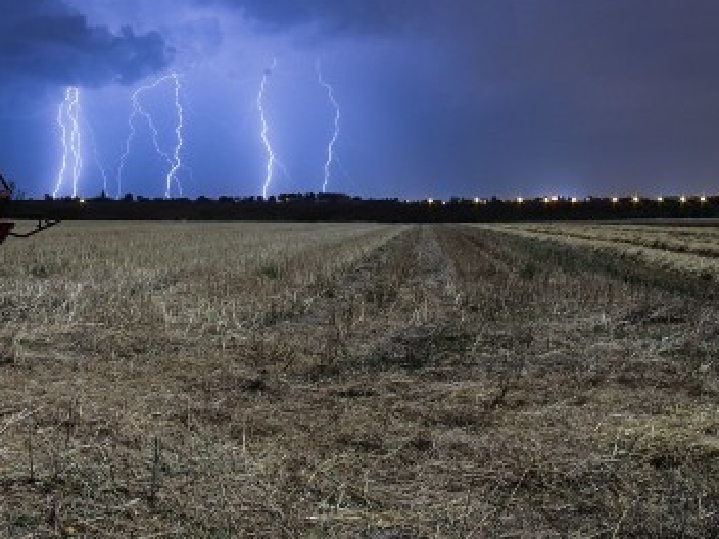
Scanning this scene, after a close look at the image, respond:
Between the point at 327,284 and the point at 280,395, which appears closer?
the point at 280,395

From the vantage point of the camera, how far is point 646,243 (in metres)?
28.4

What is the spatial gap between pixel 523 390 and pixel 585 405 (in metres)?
0.51

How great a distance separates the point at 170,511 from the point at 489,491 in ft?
4.76

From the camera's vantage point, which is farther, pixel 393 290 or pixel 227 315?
pixel 393 290

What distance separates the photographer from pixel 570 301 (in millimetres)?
12223

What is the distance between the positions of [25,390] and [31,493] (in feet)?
7.50

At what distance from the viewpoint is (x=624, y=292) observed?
43.8 ft

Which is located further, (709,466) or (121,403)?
(121,403)

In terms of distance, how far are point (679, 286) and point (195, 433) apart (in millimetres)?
11159

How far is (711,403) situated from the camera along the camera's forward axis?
6588mm

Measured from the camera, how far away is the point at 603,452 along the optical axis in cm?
521

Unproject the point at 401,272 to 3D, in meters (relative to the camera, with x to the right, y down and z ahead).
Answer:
(0.69, 0.03, 17.94)

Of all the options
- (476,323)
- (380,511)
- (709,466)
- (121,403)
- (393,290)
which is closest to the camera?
(380,511)

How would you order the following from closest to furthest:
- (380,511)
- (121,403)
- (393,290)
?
(380,511) → (121,403) → (393,290)

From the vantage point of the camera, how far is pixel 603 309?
37.7 ft

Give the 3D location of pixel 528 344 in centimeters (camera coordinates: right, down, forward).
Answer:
(146, 65, 908)

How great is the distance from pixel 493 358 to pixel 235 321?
3048mm

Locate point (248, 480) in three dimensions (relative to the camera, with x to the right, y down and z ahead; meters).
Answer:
(-0.53, 0.97, 4.44)

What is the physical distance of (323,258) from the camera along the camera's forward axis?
70.3 ft

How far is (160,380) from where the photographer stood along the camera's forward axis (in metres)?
6.87

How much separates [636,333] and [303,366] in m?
3.62

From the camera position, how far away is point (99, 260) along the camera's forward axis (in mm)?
17673
